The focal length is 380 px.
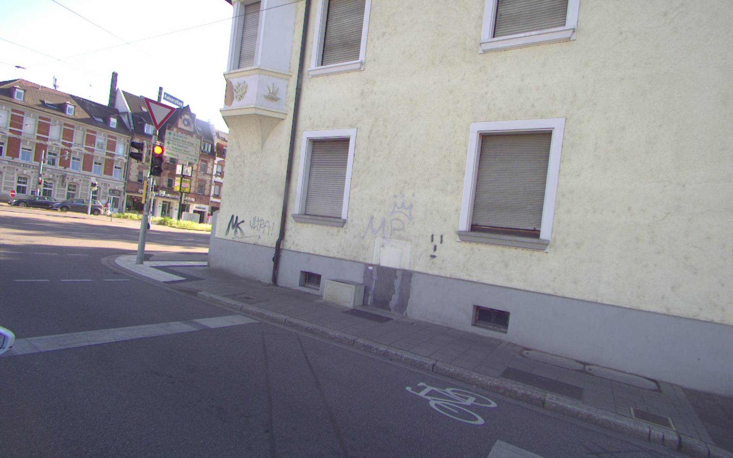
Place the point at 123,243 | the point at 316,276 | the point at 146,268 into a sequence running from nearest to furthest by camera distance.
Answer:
the point at 316,276, the point at 146,268, the point at 123,243

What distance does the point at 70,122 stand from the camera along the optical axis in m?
48.2

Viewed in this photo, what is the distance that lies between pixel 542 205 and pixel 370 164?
341cm

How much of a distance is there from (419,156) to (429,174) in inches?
17.0

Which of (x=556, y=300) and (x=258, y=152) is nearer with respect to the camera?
(x=556, y=300)

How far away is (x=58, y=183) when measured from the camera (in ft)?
157

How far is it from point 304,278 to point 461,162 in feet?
14.1

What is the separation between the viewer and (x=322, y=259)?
329 inches

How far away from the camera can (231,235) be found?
33.0ft

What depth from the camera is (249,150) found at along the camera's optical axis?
389 inches

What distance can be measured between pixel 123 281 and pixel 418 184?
641 centimetres

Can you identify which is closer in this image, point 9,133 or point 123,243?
point 123,243

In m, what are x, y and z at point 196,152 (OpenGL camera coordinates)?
(-5.03, 2.44, -11.06)

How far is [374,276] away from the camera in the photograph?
25.0ft

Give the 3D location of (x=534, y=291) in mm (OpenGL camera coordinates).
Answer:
(2719, -821, -6157)

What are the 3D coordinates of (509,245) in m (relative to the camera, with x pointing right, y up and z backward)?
(2.36, -0.09, -6.29)

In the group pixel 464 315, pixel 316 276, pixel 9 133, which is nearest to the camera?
pixel 464 315

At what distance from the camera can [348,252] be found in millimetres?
8066

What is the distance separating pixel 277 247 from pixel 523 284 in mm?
5424

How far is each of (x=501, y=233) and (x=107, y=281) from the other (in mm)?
7748

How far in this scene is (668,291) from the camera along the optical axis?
5260mm

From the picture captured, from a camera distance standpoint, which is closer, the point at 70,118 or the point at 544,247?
the point at 544,247

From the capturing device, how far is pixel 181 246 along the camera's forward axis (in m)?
17.5
